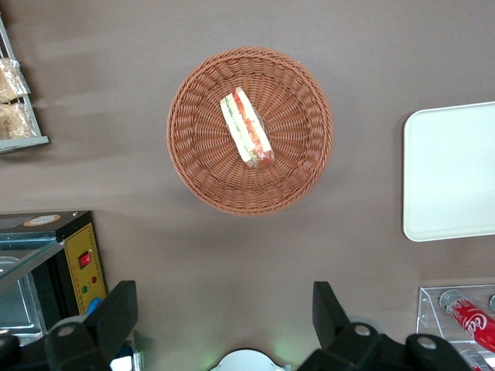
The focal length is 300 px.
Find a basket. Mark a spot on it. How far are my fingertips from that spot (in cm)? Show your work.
Where the fingertips would meet: pixel (227, 285), depth ≈ 16.3 cm
Basket: pixel (288, 97), depth ≈ 54.9 cm
Ahead = object depth − fingertip depth = 54.9 − 16.3 = 38.6 cm
Right of the fingertips ≈ 8.3 cm
Down from the fingertips ≈ -22.2 cm
Distance = √(ahead² + right² + down²) = √(38.6² + 8.3² + (-22.2)²) = 45.3 cm
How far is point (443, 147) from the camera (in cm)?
57.5
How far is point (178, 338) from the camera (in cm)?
70.4
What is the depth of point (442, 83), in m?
0.548
